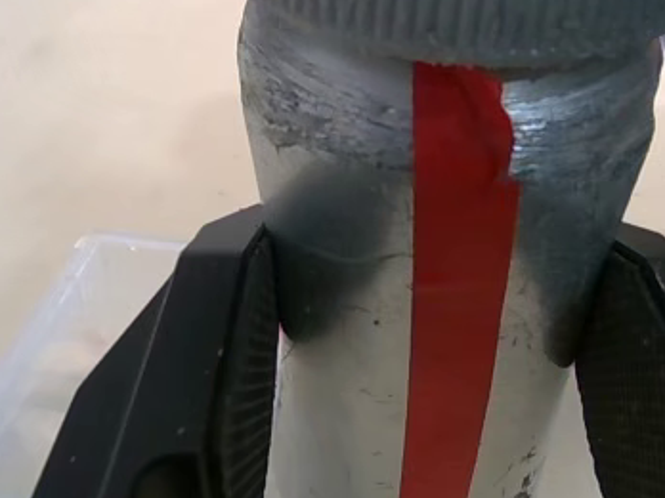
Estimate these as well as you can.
camera-to-pixel 281,159 distance ... 2.9in
pixel 625,111 observed depth ... 2.6in
closer to camera (pixel 488,493 vs pixel 602,52) ... pixel 602,52
pixel 545,264 z distance from camera ... 2.9in
far object pixel 230,254 vs pixel 620,14 ... pixel 230,254
est. distance pixel 230,254 to pixel 602,52 ... 1.7in
distance pixel 488,493 to pixel 545,264 ... 1.5in
